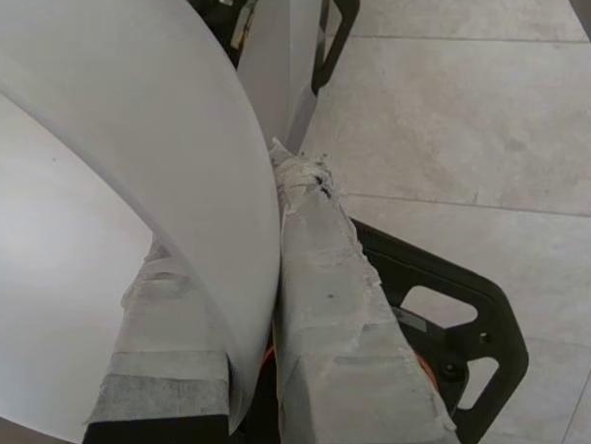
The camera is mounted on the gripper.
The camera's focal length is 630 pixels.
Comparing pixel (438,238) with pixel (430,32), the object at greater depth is pixel (438,238).
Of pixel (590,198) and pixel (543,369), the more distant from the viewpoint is pixel (543,369).
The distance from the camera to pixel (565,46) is 1.09 m.
